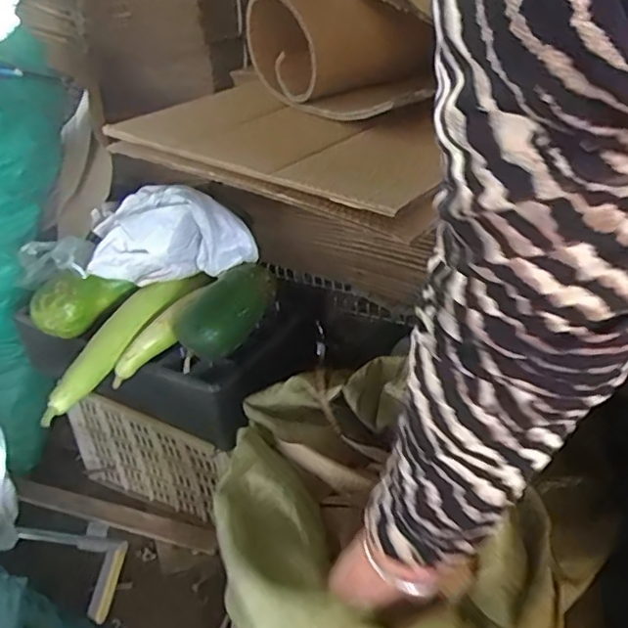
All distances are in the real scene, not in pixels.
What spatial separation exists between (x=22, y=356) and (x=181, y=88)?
2.205 ft

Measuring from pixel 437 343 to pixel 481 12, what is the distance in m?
0.194

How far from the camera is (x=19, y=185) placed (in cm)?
118.4

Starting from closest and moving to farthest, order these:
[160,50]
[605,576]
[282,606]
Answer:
[282,606]
[605,576]
[160,50]

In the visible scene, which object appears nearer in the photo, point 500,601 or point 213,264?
point 500,601

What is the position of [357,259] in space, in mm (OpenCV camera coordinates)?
(76, -94, 1002)

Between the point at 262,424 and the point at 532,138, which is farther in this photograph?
the point at 262,424

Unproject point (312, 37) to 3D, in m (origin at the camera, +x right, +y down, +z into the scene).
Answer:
(-0.002, -0.312, 0.651)

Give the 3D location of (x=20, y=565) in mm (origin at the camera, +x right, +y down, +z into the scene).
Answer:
(-481, 412, 942)

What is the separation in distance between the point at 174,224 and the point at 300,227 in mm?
245

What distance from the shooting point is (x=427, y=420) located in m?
0.360

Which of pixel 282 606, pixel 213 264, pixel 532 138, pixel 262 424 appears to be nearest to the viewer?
pixel 532 138

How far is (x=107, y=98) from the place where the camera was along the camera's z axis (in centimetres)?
109.9

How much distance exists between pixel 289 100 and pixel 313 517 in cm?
49.7

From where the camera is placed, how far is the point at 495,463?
1.150 ft

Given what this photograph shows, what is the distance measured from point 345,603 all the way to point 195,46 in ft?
3.743

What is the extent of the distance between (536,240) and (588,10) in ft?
0.296

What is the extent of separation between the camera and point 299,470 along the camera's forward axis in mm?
667

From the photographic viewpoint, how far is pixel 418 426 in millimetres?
373

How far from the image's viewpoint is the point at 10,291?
1.180m

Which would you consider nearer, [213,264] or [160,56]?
[213,264]

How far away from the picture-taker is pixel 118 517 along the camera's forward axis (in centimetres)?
111.2

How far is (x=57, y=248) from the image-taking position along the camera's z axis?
1049 mm
